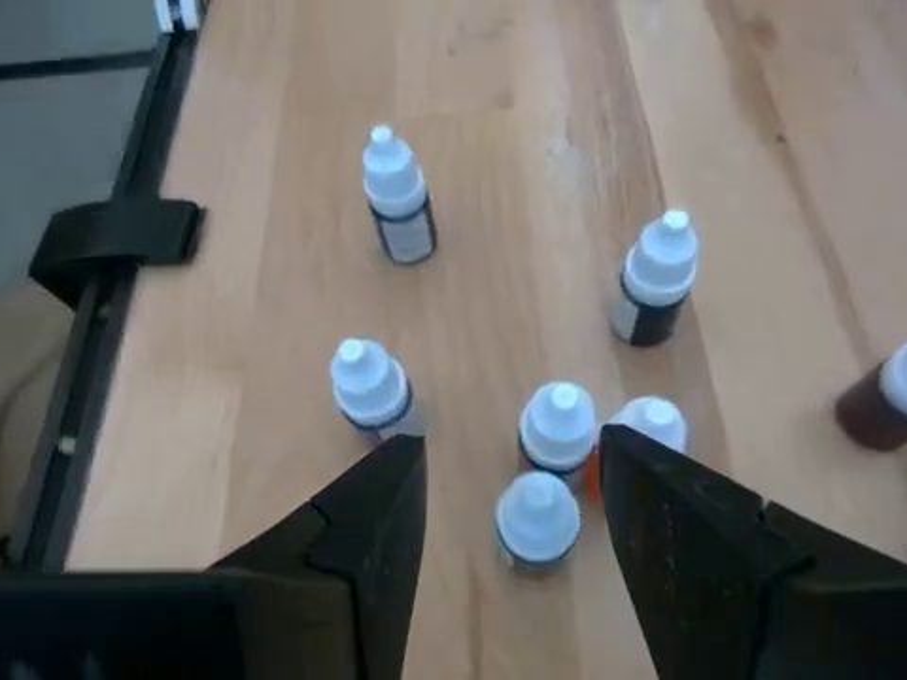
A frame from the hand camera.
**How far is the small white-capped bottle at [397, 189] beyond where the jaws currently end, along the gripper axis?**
3.4 inches

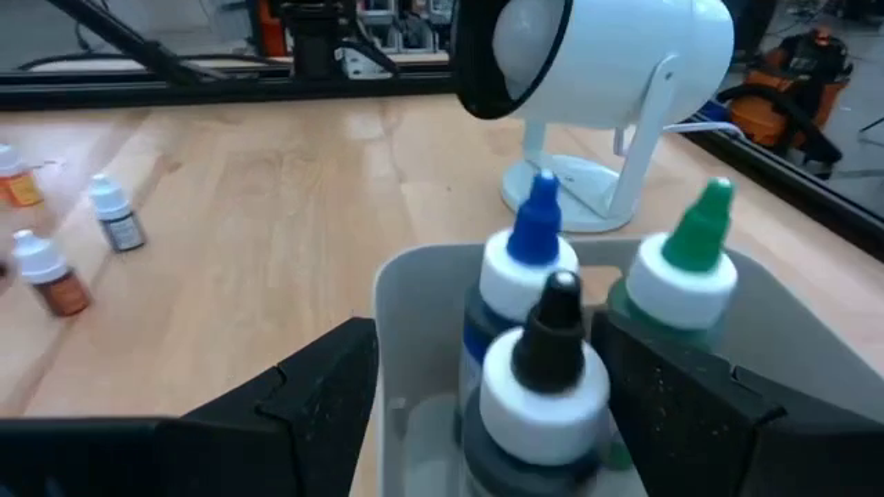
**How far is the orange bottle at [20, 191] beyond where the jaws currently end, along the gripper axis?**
8.3 inches

